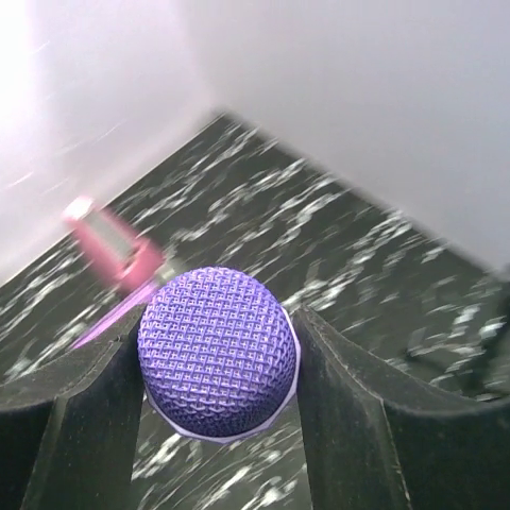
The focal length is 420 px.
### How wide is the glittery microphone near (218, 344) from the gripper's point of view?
About 1.8 in.

